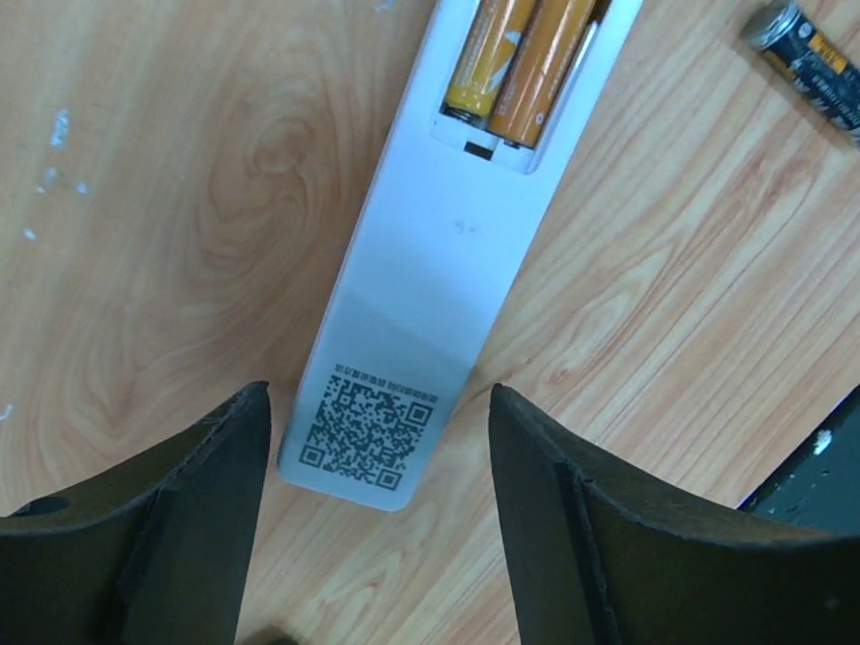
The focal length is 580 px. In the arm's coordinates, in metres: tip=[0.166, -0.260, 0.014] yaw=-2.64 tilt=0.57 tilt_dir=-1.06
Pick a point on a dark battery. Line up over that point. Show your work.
Dark battery: at (782, 34)
Where the gripper would land: (378, 395)
Error right in the image: about 0.082 m
Error up in the image: about 0.085 m
Image right, in the arm's axes = (cos(yaw), sin(yaw)) = (cos(-2.64), sin(-2.64)) = (-0.877, -0.481)
Image up, in the arm's axes = (-sin(yaw), cos(yaw)) = (0.481, -0.877)
Move = error right * image right + error up * image up = 0.082 * (-0.877, -0.481) + 0.085 * (0.481, -0.877) = (-0.031, -0.114) m
New position = tip + move = (0.166, -0.260) + (-0.031, -0.114) = (0.135, -0.374) m
Distance to move = sqrt((-0.031)^2 + (-0.114)^2) = 0.118 m
Lined up already (within 0.02 m)? 0.118 >= 0.02, so no
